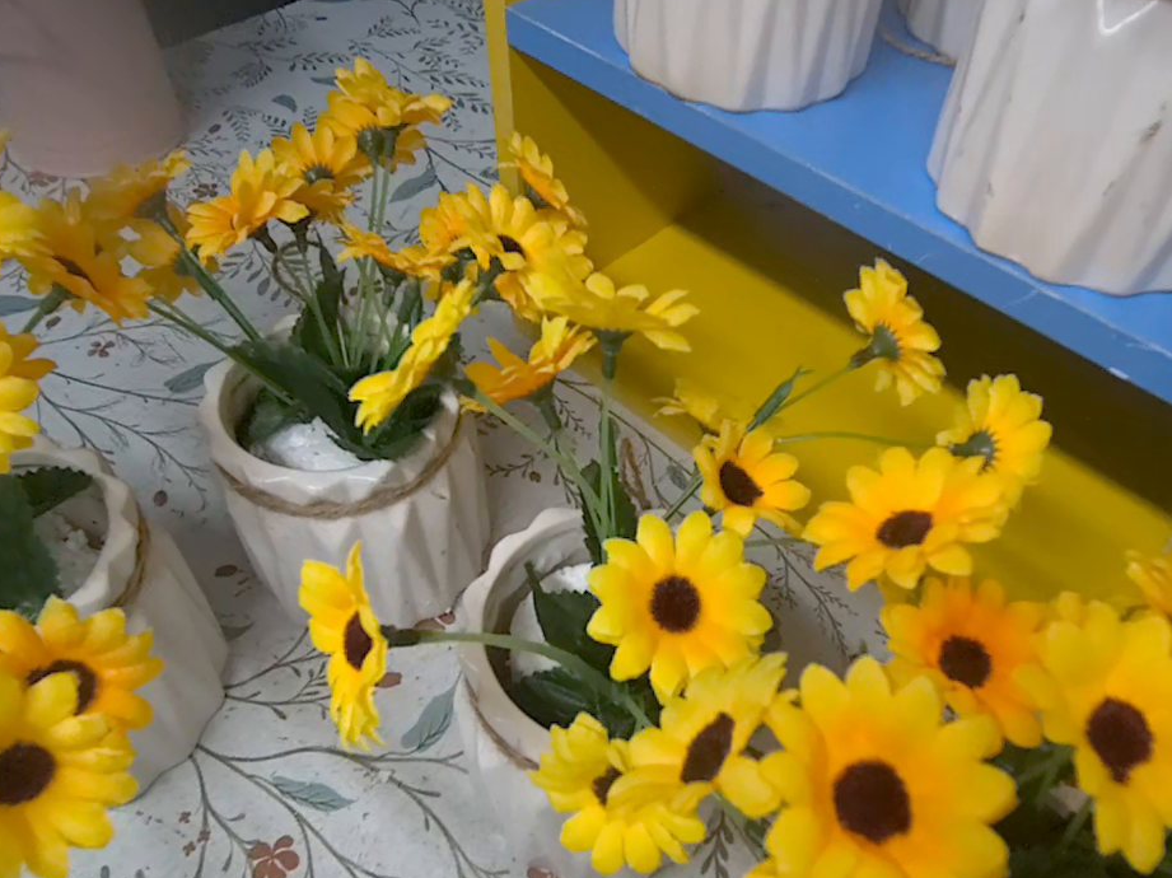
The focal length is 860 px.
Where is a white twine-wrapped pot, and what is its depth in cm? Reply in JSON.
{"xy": [411, 508], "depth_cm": 28.4}
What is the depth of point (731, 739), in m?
0.141
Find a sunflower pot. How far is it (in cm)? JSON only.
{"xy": [1124, 115], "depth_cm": 20.7}
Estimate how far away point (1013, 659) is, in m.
0.182
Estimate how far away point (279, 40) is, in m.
0.593
